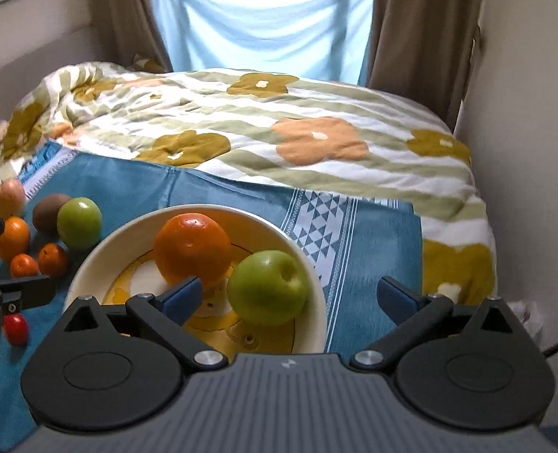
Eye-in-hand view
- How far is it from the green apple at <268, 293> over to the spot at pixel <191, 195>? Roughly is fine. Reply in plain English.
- Roughly 0.18 m in a straight line.
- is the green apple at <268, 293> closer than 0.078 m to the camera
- no
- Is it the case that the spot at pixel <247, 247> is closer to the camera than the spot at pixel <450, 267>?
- yes
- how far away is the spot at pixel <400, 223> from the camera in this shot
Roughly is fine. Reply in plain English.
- Depth: 0.27 m.
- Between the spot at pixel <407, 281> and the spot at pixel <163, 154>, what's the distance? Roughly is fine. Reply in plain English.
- The distance is about 0.72 m.
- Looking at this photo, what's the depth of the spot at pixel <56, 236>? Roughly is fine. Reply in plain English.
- Maybe 0.25 m.
